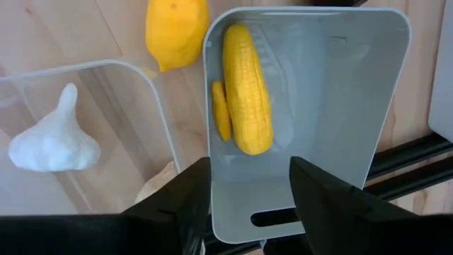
> Of the right or left border of the picture, which does the grey-white bin seen at (x=333, y=49) sit away from?
Left.
> Which way does the grey-white bin seen at (x=333, y=49) travel if it's shoved outward, away from the photo's middle, left or right?
Right.
> Dragging the garlic bulb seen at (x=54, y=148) to the right in the image: toward the centre or away from the centre?
Toward the centre.
